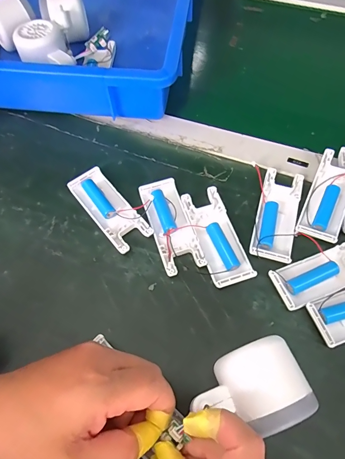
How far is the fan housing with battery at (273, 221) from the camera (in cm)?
32.7
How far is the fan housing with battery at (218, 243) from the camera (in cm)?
32.0
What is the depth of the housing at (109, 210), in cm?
33.7
